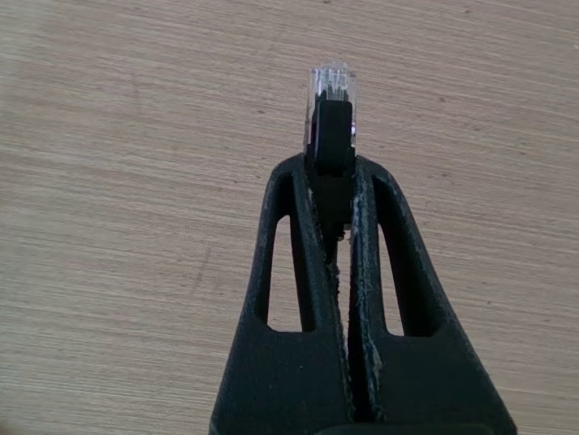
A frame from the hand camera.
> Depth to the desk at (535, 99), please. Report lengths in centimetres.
It's roughly 25.9 cm from the lens.
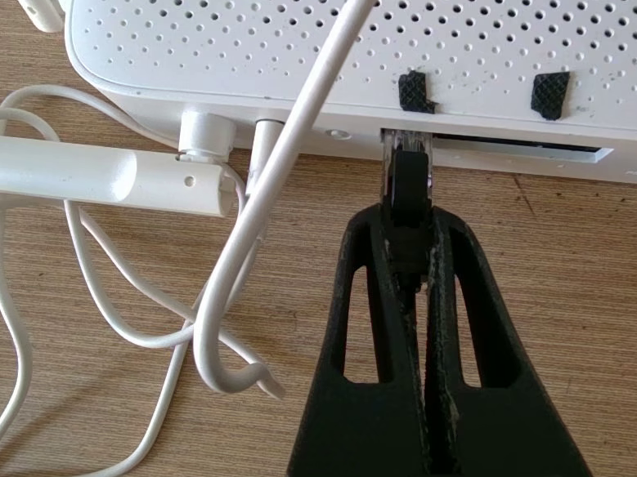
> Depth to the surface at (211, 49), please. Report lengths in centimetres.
It's roughly 13.3 cm from the lens.
